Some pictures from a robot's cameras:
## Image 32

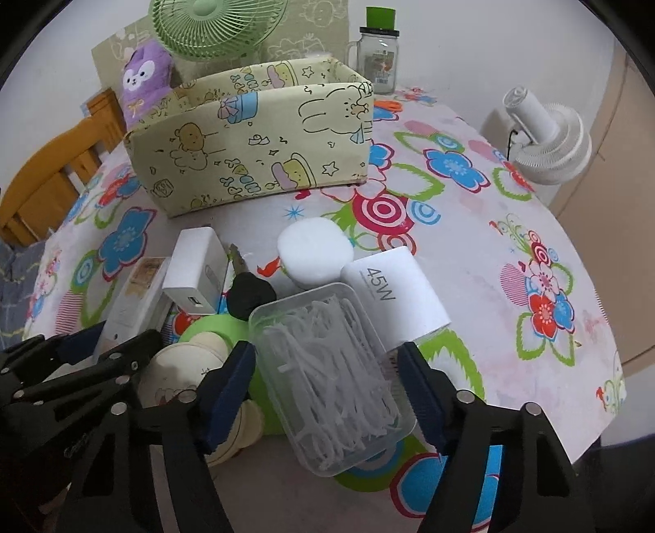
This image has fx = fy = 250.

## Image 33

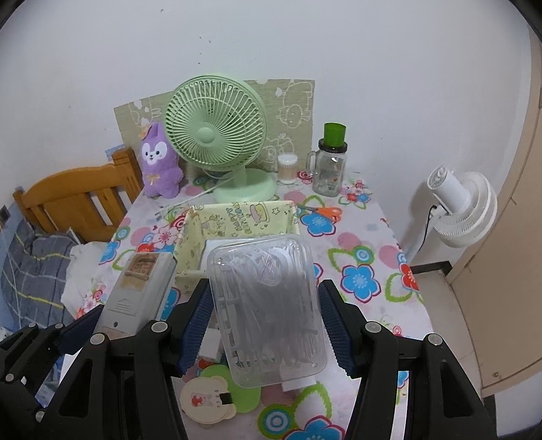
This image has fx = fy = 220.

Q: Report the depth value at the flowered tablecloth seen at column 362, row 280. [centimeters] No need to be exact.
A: The camera is separated from the flowered tablecloth seen at column 362, row 280 by 38cm.
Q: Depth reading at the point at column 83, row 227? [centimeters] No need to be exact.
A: The camera sees the point at column 83, row 227 at a depth of 76cm.
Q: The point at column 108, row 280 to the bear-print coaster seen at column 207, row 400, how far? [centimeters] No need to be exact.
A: The actual distance between the point at column 108, row 280 and the bear-print coaster seen at column 207, row 400 is close to 34cm.
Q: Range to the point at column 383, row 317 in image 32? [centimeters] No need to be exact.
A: The z-distance from the camera to the point at column 383, row 317 in image 32 is 13cm.
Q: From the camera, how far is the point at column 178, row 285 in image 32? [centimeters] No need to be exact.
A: From the look of it, the point at column 178, row 285 in image 32 is 13cm from the camera.
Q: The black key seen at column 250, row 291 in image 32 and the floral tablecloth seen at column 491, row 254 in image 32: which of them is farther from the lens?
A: Comparing how far the black key seen at column 250, row 291 in image 32 and the floral tablecloth seen at column 491, row 254 in image 32 are from the camera, the farther is the floral tablecloth.
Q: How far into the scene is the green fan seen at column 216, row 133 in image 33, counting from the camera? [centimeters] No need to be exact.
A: The distance between the lens and the green fan seen at column 216, row 133 in image 33 is 37cm.
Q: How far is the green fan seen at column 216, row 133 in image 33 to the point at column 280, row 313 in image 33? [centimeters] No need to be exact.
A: The direct distance between the green fan seen at column 216, row 133 in image 33 and the point at column 280, row 313 in image 33 works out to 35cm.
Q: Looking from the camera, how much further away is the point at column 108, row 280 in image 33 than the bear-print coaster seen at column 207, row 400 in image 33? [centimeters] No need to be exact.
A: With the bear-print coaster seen at column 207, row 400 in image 33 set to zero depth, the point at column 108, row 280 in image 33 sits at 16cm.
